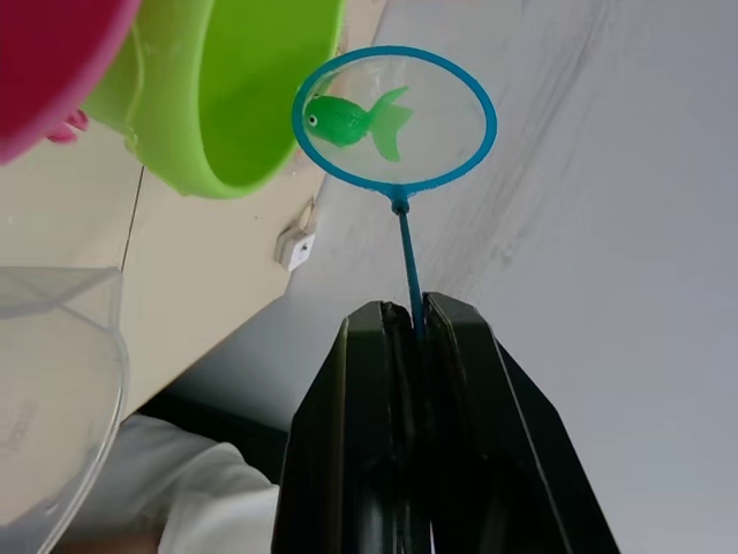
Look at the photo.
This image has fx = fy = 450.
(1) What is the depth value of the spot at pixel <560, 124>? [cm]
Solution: Depth: 55.1 cm.
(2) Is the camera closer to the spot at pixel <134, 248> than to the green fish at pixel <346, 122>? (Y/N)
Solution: N
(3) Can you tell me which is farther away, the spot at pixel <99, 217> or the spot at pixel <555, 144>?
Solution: The spot at pixel <555, 144> is more distant.
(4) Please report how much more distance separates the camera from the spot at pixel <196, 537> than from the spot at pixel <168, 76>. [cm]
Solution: About 44.0 cm further away.
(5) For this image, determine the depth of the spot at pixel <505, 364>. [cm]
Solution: Looks like 6.7 cm.
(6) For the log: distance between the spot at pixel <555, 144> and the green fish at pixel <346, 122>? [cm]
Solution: My estimate is 46.5 cm.
